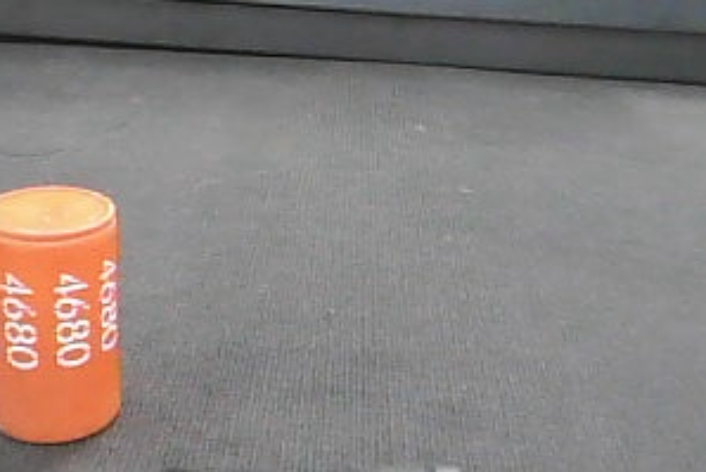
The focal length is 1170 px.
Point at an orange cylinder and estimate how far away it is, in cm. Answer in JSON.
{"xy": [48, 236], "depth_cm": 37.5}
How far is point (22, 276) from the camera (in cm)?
37.8
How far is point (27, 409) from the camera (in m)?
0.40
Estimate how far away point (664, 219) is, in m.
0.65
